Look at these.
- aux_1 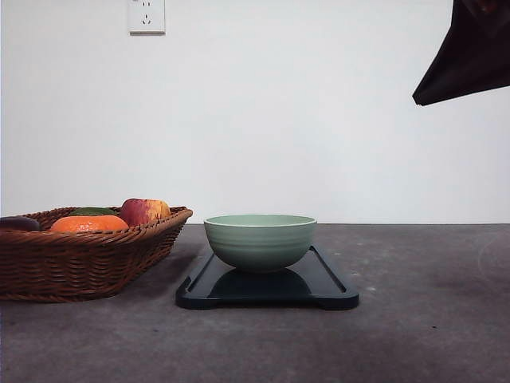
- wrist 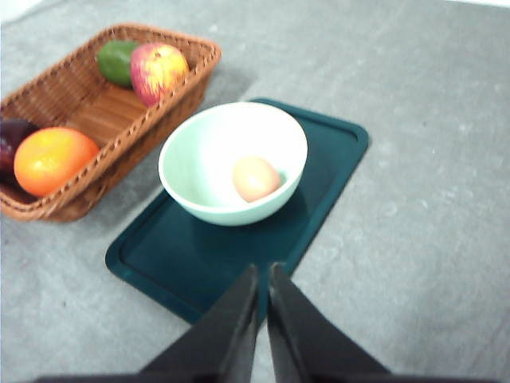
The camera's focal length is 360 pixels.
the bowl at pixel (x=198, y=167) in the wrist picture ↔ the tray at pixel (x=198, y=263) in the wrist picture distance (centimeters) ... 10
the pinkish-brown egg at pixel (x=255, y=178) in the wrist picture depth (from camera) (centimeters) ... 34
